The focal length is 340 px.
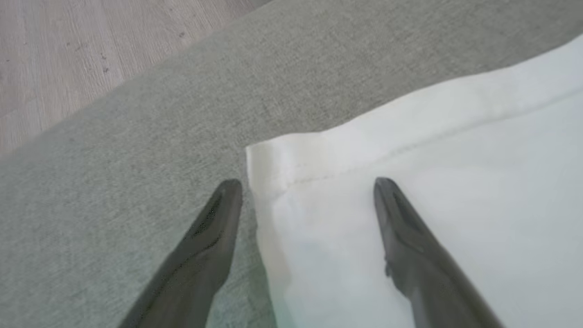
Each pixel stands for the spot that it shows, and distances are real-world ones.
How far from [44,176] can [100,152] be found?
0.031 m

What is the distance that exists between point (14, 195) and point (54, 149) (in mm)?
27

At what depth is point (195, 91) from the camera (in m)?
0.162

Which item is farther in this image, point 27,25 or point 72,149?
point 27,25

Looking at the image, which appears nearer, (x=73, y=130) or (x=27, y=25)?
(x=73, y=130)

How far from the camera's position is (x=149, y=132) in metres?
0.157

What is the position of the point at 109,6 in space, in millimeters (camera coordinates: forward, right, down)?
(713, -383, -331)

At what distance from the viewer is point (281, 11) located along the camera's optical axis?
174 mm

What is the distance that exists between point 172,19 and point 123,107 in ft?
1.904

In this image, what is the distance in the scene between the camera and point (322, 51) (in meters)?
0.152

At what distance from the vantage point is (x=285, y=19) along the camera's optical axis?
0.170 metres

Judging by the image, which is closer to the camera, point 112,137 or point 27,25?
point 112,137

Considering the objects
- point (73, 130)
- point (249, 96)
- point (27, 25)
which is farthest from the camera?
point (27, 25)

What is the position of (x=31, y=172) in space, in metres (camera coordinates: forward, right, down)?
(0.164, -0.125, 0.004)

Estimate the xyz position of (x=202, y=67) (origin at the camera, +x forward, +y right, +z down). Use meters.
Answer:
(0.168, -0.044, -0.048)

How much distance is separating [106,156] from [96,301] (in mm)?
63

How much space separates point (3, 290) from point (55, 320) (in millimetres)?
32

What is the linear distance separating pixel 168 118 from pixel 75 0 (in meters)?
0.789

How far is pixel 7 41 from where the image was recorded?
73.7 cm

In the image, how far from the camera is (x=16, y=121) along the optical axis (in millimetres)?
655

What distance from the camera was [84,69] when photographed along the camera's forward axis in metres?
0.665

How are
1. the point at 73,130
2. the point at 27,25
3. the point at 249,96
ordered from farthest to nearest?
the point at 27,25
the point at 73,130
the point at 249,96

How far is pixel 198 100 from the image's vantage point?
158 mm
